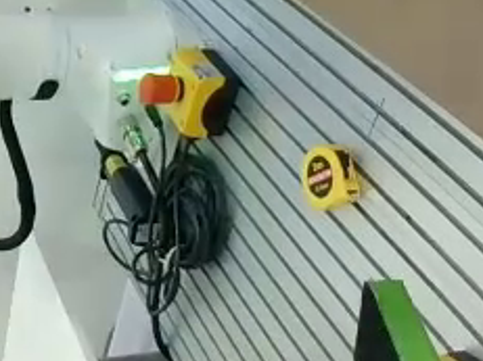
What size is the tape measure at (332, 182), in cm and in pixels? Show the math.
True size ≈ 5.8 cm
Edges: (332, 147), (332, 209)
Size in the image = 209 - 147 = 62 px
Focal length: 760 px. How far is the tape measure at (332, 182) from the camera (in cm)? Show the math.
Depth = focal length × true size / size in the image = 760 × 5.8 / 62 = 71.1 cm
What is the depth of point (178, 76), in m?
0.87
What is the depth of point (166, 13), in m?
1.02
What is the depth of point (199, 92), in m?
0.85
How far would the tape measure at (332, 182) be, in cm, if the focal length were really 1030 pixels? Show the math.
Depth = focal length × true size / size in the image = 1030 × 5.8 / 62 = 96.4 cm
